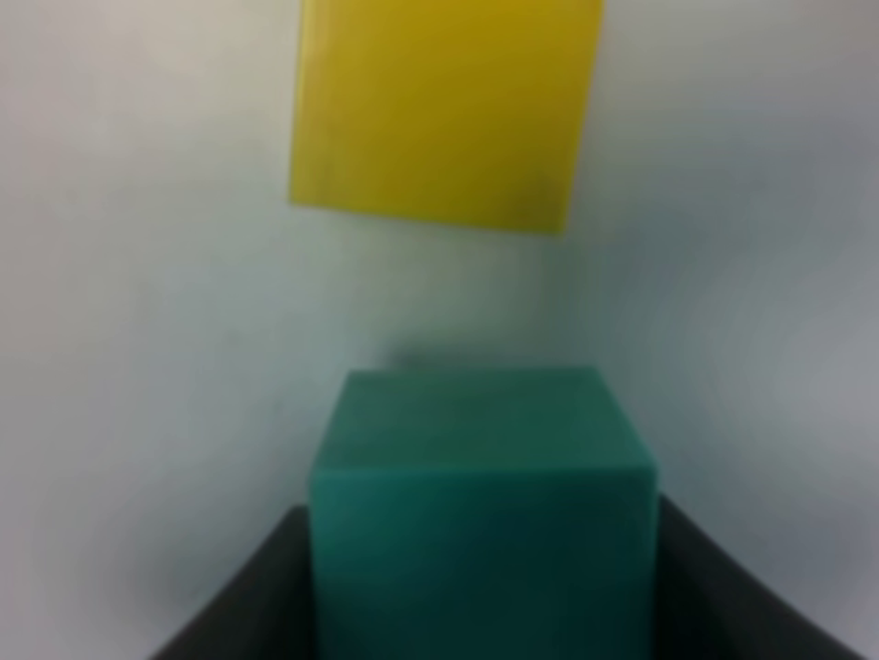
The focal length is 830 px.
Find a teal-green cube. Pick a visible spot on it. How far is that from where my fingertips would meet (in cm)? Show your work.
Where the fingertips would meet: at (459, 539), depth: about 12.0 cm
Teal-green cube: at (486, 501), depth: about 9.9 cm
Ahead = object depth - fingertip depth = 9.9 - 12.0 = -2.1 cm
Right of the fingertips: about 0.3 cm
Down from the fingertips: about -1.0 cm
Total distance = sqrt(ahead^2 + right^2 + down^2) = sqrt((-2.1)^2 + 0.3^2 + (-1.0)^2) = 2.3 cm
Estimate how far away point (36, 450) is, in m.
0.152
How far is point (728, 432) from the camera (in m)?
0.171
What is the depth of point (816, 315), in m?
0.168
